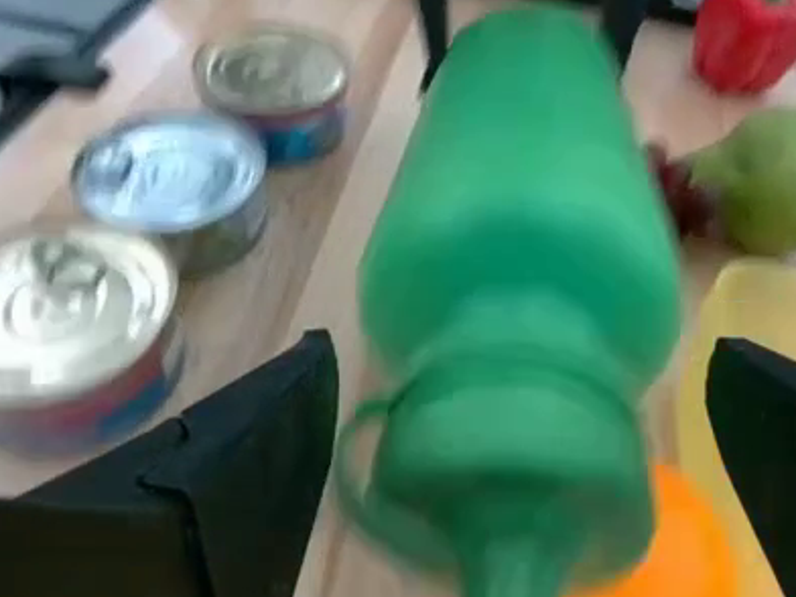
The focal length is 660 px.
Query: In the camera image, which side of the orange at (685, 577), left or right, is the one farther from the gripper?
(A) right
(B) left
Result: A
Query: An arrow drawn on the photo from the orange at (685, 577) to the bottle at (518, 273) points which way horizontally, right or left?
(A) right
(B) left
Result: B
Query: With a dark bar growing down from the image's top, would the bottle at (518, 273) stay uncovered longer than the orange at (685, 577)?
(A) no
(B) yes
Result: A
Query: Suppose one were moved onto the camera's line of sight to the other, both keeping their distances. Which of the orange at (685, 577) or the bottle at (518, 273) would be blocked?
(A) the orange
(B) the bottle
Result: A
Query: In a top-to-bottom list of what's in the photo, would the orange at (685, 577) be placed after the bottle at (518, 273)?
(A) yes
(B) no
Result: A
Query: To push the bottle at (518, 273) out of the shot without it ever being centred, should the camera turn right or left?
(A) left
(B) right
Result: A
